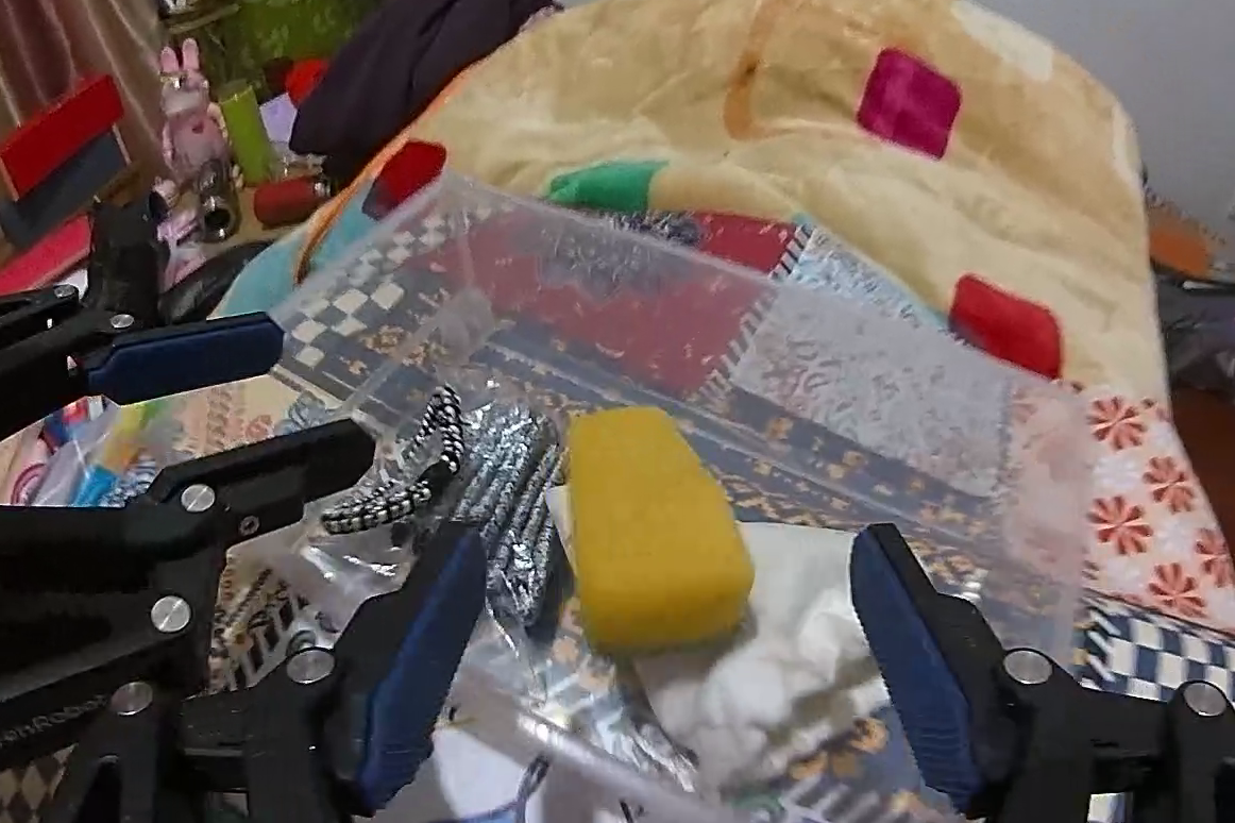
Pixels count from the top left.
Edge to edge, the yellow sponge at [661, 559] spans 36 millimeters.
